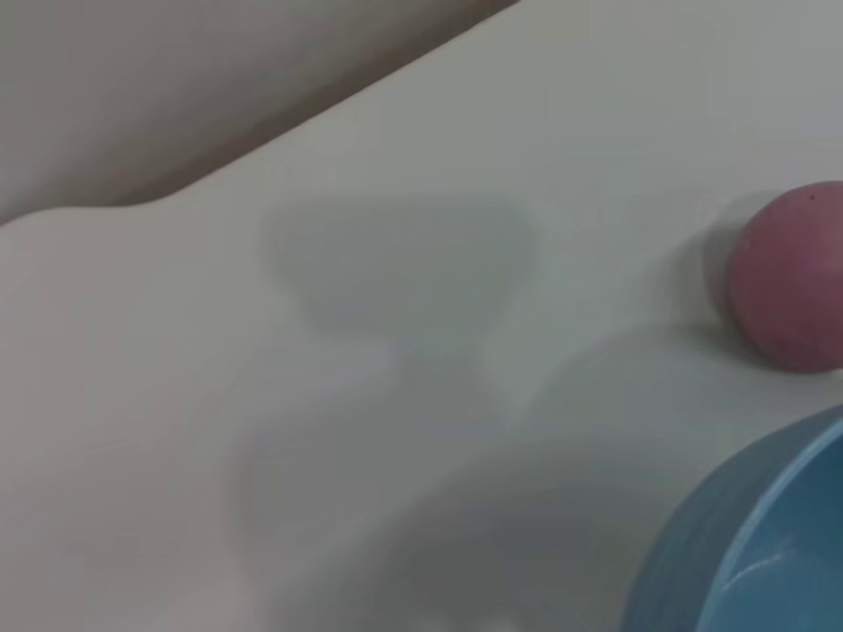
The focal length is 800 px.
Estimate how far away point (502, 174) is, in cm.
31.8
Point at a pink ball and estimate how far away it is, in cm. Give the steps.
Pixel: (785, 270)
Edge pixels: (785, 194), (785, 366)
Span in pixels = 366 - 194 = 172 px
Actual span ≈ 5.8 cm
Depth = focal length * actual span / span in pixels = 800 * 5.8 / 172 = 27.0 cm
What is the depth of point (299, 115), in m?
0.368
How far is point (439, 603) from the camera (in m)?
0.269
